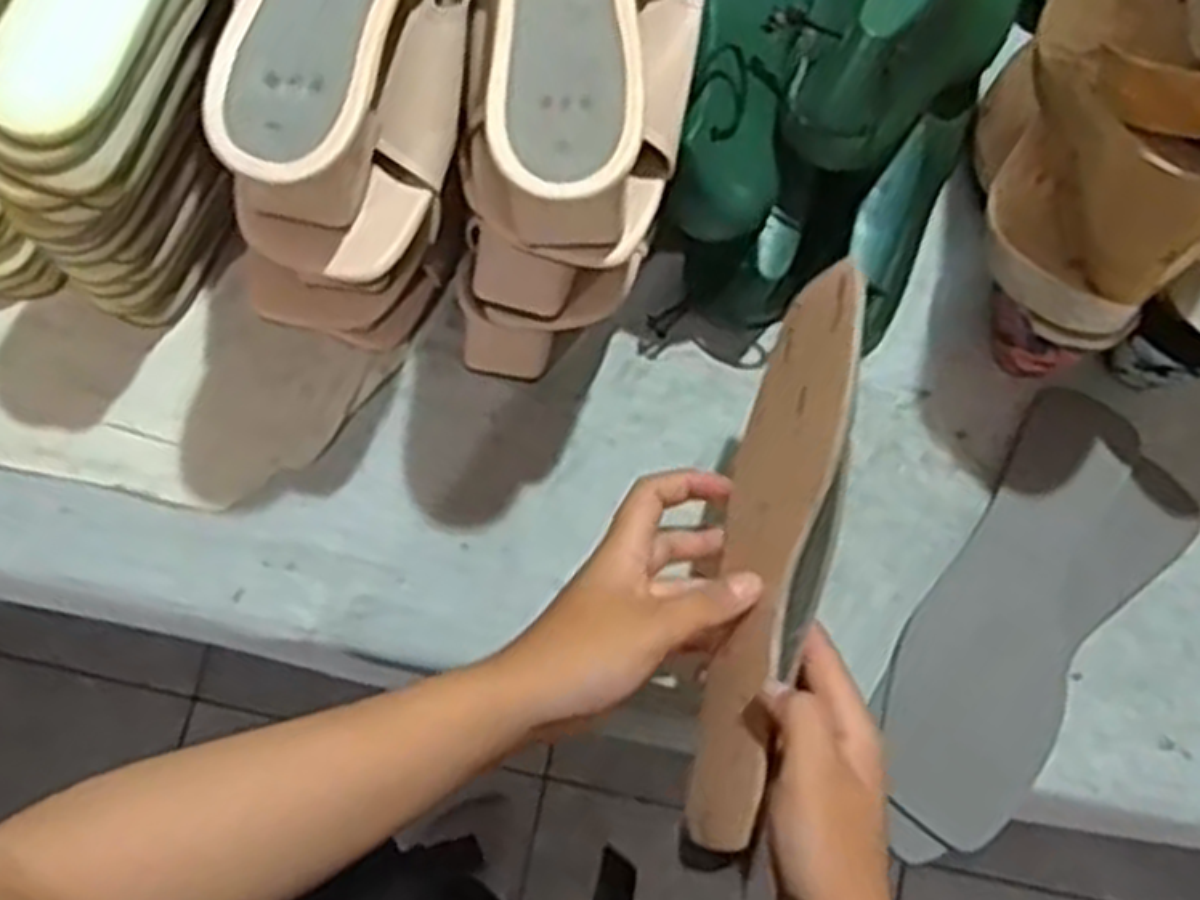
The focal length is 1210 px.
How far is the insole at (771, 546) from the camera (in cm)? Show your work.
Endpoints: (817, 276), (733, 858)
Real span ~ 25.1 cm
Apparent span = sqrt((817 - 733)**2 + (858 - 276)**2) = 588 px
Distance = focal length * real span / apparent span = 1210 * 25.1 / 588 = 51.7 cm
